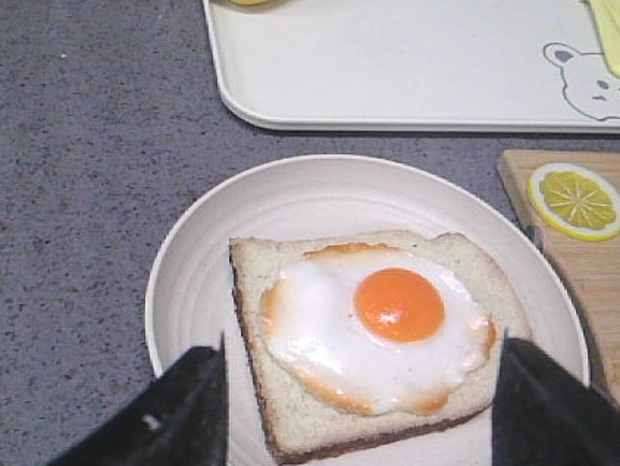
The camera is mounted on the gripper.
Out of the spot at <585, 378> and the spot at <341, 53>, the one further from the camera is the spot at <341, 53>.
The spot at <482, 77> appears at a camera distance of 0.509 meters.
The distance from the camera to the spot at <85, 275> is 0.339 meters.
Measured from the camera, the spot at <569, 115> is 0.498 meters away.
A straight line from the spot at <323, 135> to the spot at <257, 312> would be 0.153 meters long.
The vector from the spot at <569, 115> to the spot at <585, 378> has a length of 0.241 meters.
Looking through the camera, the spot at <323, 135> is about 0.436 meters away.
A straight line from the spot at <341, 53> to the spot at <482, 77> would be 0.104 meters long.
